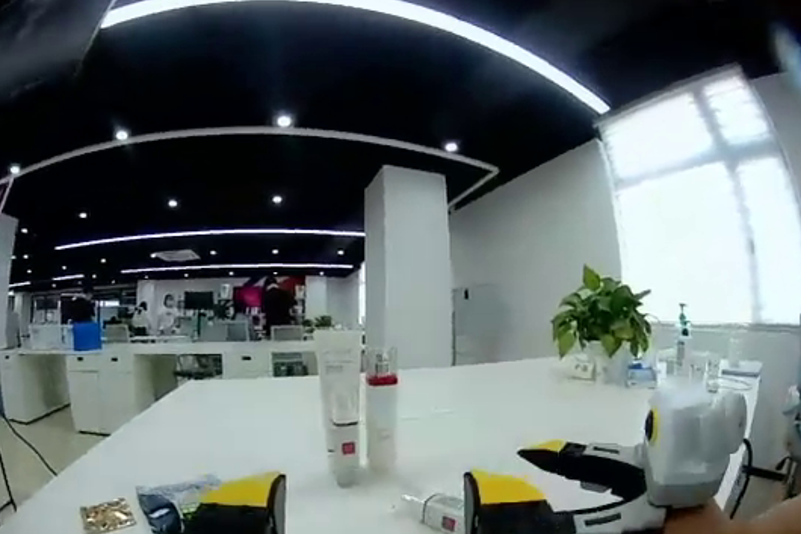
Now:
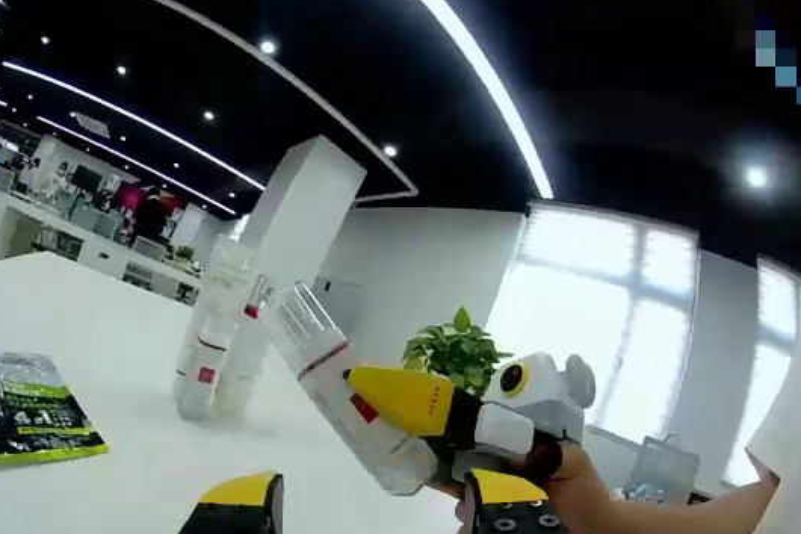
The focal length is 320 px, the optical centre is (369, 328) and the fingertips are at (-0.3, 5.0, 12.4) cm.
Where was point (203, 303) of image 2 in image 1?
[325, 391]
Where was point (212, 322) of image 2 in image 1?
[338, 405]
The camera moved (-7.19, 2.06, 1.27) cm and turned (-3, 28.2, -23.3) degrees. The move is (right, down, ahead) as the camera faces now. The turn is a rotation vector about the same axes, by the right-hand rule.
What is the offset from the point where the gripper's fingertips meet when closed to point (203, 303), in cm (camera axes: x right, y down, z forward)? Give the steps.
Match in image 1: (325, 391)
Lens distortion: too large to triangulate
Estimated depth ≈ 29.1 cm
Right of the camera ≈ -16.7 cm
Down from the camera ≈ -2.5 cm
Offset = (right, down, depth) - fingertips = (-16.7, -2.5, 29.1) - (-0.3, 5.0, 12.4) = (-16.4, -7.5, 16.7) cm
Is that point where the fingertips would close? no
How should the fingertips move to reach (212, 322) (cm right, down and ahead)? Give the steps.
Match in image 1: (338, 405)
Lens distortion: too large to triangulate
Estimated depth ≈ 28.7 cm
Right of the camera ≈ -15.4 cm
Down from the camera ≈ -0.5 cm
Offset = (right, down, depth) - fingertips = (-15.4, -0.5, 28.7) - (-0.3, 5.0, 12.4) = (-15.1, -5.5, 16.3) cm
Is that point where the fingertips would close? no
